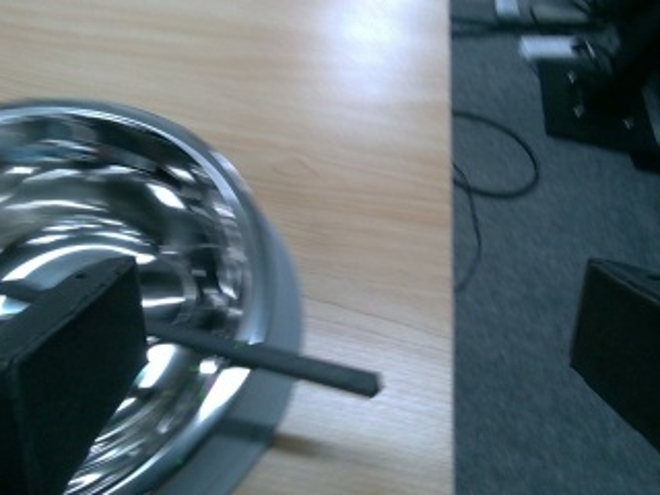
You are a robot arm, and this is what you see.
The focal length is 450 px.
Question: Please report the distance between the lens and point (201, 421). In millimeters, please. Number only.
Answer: 110

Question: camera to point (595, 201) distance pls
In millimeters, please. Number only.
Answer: 1098

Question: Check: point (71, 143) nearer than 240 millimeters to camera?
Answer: yes

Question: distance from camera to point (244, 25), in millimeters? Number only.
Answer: 265

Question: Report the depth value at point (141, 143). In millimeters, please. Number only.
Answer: 157

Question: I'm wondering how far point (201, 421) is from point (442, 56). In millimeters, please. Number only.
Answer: 253

